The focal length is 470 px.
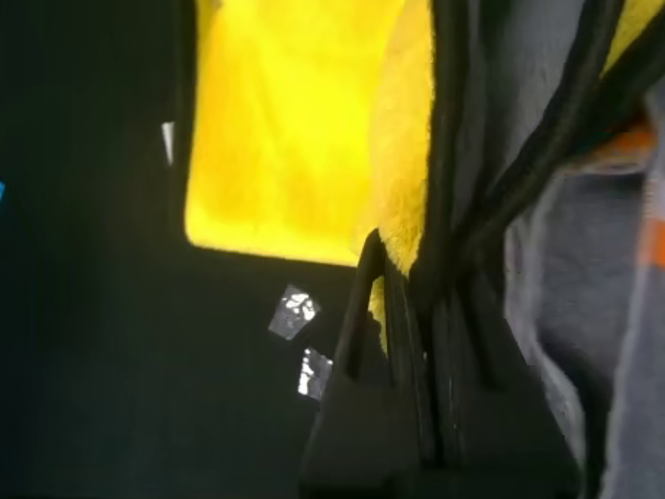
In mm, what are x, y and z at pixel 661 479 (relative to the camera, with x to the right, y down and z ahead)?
(131, 92, 173)

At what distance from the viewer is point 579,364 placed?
0.186m

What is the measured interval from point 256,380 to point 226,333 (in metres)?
0.031

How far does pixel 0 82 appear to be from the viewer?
0.973ft

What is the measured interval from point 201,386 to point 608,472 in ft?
0.697

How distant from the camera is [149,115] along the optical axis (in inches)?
10.61

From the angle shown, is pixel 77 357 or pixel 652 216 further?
pixel 77 357

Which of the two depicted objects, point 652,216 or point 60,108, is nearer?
point 652,216

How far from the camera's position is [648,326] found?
0.567 feet

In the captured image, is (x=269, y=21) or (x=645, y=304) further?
(x=269, y=21)

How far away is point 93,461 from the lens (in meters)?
0.309

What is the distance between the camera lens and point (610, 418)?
0.597ft

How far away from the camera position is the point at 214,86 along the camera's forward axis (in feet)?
0.758

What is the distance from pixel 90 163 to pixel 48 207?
0.133 ft

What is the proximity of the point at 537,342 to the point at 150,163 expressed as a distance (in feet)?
0.724

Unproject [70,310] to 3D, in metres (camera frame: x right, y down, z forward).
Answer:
(-0.158, 0.037, 0.300)

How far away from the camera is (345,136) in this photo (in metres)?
0.219

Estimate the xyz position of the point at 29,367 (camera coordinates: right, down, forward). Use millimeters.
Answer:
(-191, 75, 314)

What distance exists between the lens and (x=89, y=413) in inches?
12.01

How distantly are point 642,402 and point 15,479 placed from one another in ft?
1.248

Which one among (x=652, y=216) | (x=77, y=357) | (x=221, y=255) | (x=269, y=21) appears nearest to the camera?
(x=652, y=216)

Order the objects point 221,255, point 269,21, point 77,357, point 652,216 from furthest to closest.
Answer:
point 77,357 → point 221,255 → point 269,21 → point 652,216
